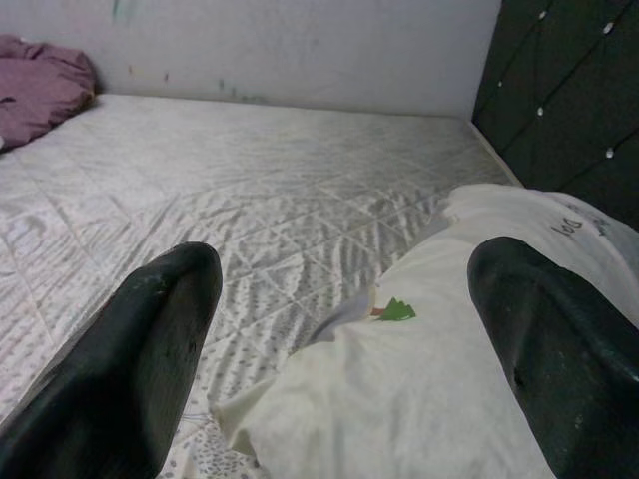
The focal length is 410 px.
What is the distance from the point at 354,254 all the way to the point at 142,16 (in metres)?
1.098

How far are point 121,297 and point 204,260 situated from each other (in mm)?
25

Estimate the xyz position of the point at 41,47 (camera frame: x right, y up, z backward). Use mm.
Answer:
(-902, 611, -1301)

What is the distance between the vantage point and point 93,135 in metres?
1.089

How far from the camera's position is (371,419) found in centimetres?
32.8

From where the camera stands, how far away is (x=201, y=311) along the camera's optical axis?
91 mm

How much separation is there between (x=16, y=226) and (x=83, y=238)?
0.137m

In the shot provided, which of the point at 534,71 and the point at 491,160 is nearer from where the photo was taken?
the point at 534,71

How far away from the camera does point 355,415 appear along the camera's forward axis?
334 mm

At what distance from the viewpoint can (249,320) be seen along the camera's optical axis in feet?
1.895

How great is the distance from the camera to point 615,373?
0.057 meters

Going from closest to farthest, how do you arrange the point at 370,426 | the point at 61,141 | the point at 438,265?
the point at 370,426, the point at 438,265, the point at 61,141

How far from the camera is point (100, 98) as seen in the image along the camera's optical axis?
134.0cm

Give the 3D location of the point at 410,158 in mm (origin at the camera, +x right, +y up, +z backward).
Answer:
(231, 211, -1074)

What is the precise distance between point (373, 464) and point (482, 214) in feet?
1.216

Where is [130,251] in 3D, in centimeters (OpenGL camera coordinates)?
(-32.6, -2.4, -68.7)

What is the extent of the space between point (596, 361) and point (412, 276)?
0.408 metres

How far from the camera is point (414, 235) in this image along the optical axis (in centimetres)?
78.7

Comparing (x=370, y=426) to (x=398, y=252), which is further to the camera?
(x=398, y=252)

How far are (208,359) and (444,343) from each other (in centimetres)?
30.5

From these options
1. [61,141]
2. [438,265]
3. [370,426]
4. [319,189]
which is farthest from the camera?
[61,141]

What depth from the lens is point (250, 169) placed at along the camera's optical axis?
970 millimetres

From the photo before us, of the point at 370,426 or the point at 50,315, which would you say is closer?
the point at 370,426
